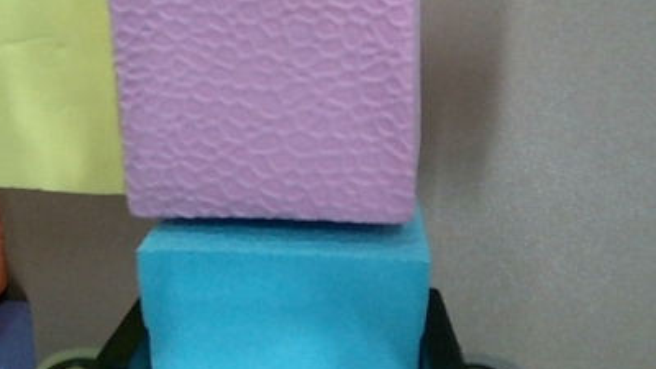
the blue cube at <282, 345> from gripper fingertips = 3.5 cm
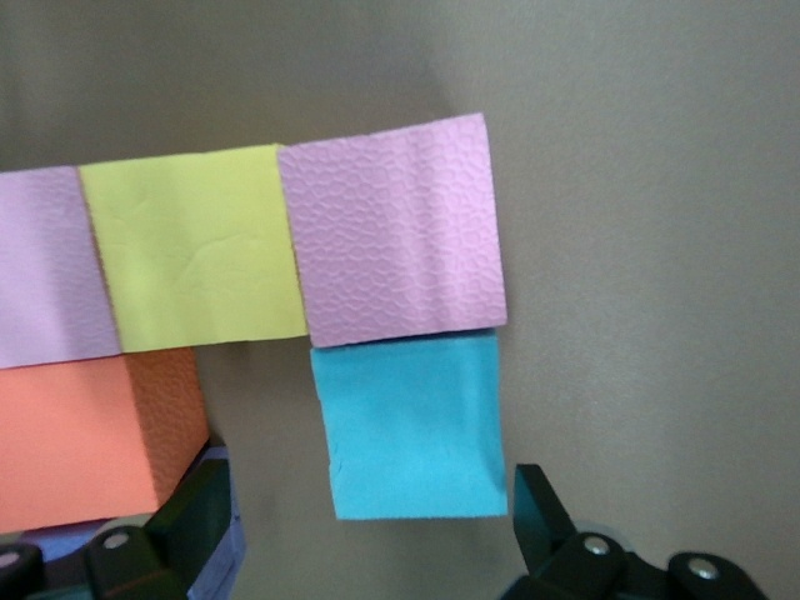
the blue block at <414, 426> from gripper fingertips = 3.2 cm
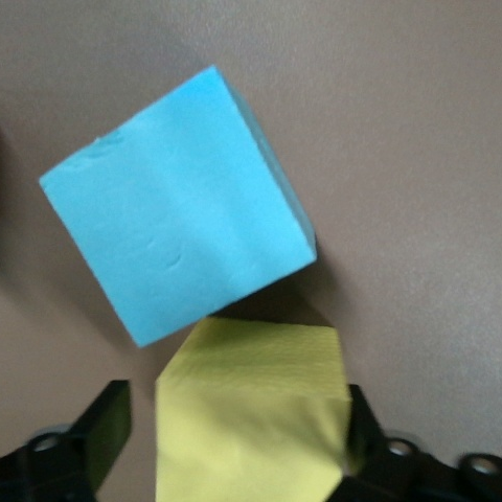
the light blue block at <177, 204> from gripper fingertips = 9.4 cm
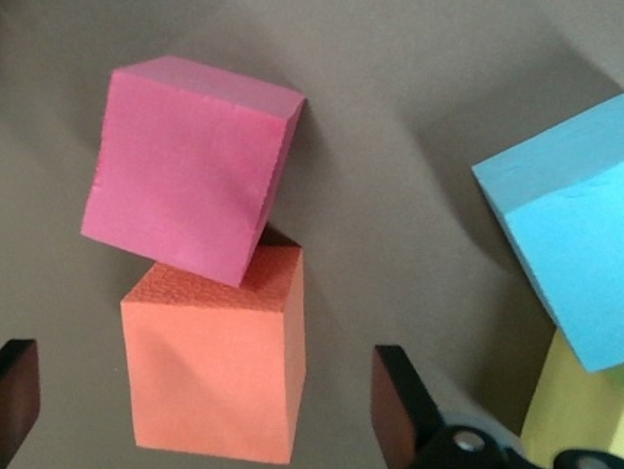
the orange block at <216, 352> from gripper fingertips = 3.5 cm
